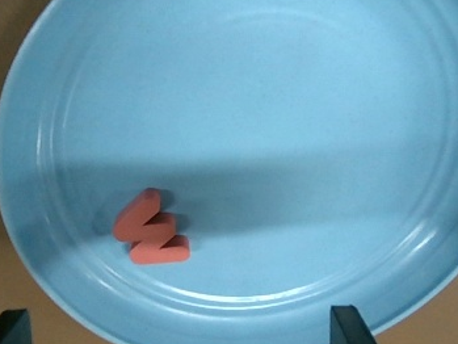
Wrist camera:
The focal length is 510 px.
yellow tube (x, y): yellow tube not found
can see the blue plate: yes
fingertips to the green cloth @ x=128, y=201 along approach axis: not in view
